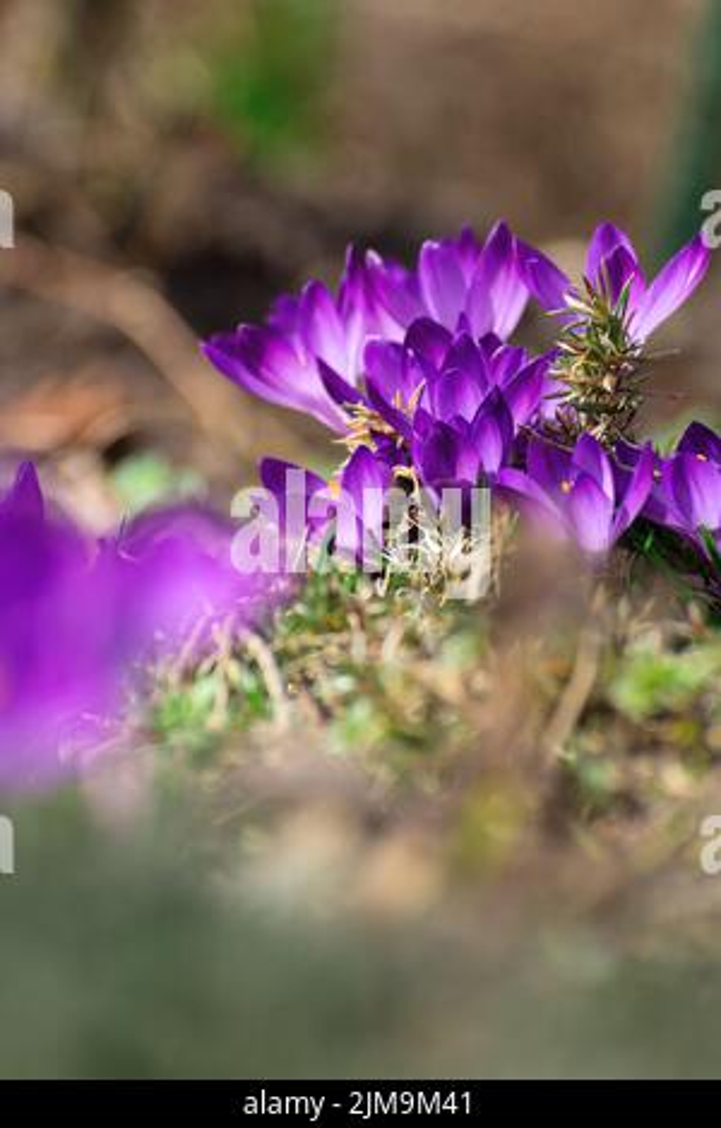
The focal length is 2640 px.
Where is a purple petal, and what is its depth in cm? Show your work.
Location: (671, 287)
Endpoints: (635, 335), (702, 241)
Apparent size = √((702 − 635)² + (335 − 241)²) = 115 px
True size ≈ 2.8 cm
Depth = focal length × true size ÷ apparent size = 2640 × 2.8 ÷ 115 = 64.3 cm
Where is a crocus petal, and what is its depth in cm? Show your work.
Location: (272, 371)
Endpoints: (212, 337), (342, 417)
Apparent size = √((342 − 212)² + (417 − 337)²) = 153 px
True size ≈ 3.9 cm
Depth = focal length × true size ÷ apparent size = 2640 × 3.9 ÷ 153 = 67.3 cm
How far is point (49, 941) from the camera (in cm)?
50.2
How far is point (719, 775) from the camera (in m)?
0.613
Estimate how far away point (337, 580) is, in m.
0.672
